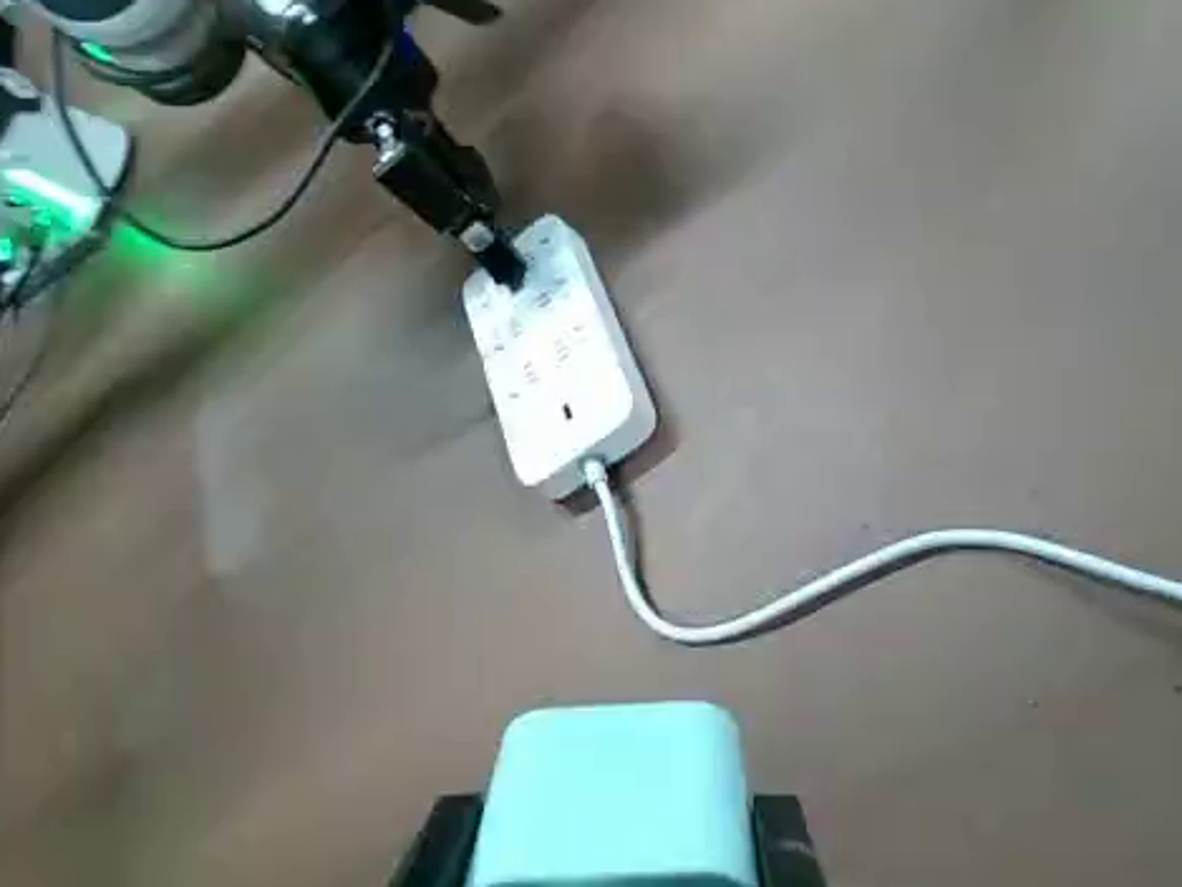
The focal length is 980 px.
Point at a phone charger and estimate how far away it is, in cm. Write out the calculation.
Location: (618, 852)
Edges: (466, 874), (756, 861)
Size in the image = √((756 − 466)² + (874 − 861)²) = 290 px
Actual size ≈ 3.8 cm
Depth = focal length × actual size ÷ size in the image = 980 × 3.8 ÷ 290 = 12.8 cm
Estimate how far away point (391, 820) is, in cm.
58.0
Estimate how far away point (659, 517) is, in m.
0.549
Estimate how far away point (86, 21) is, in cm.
55.6
